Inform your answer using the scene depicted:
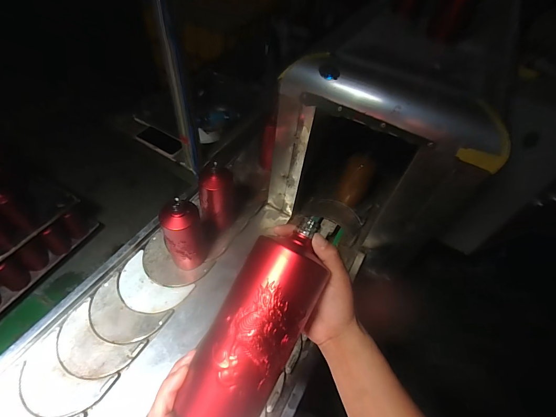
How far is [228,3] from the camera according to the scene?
154.5 centimetres

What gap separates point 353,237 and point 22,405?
31.34 inches

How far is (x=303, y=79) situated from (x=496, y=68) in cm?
43.3

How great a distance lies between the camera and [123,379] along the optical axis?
1.962 ft

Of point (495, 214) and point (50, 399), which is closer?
point (50, 399)

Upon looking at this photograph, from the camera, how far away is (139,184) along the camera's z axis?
1828 mm

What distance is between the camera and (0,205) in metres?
1.07

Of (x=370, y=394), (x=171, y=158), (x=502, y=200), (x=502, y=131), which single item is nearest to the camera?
(x=370, y=394)

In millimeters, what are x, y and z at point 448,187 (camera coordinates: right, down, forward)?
(333, -42, 596)

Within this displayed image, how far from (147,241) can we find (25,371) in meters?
0.34

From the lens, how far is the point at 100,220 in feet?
5.22

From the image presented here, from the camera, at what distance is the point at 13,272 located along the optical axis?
4.005 ft

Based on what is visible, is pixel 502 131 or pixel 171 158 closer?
pixel 502 131

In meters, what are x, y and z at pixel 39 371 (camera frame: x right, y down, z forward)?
(-0.462, 0.316, 0.590)

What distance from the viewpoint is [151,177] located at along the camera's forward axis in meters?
1.75

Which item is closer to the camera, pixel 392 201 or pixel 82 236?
pixel 392 201

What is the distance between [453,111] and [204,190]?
53.3 centimetres

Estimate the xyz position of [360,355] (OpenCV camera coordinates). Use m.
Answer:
(0.086, 0.153, 0.317)

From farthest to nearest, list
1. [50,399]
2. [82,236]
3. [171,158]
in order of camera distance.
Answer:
[82,236] → [171,158] → [50,399]

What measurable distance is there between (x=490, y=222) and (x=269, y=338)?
2.793 feet

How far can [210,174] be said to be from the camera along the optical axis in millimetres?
710

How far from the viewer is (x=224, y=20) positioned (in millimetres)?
1577

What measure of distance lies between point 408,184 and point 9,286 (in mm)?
1511
